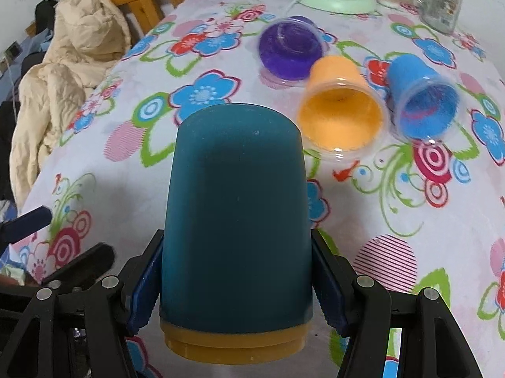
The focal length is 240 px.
Work out whether the purple cup at [292, 45] or the orange cup at [342, 115] is the more distant one.
purple cup
Tell me the distance between the blue cup at [236, 262] and the purple cup at [292, 45]. Measure in mm.
276
Would a 45 millimeters slot accommodate the blue cup at [236, 262] widthwise?
no
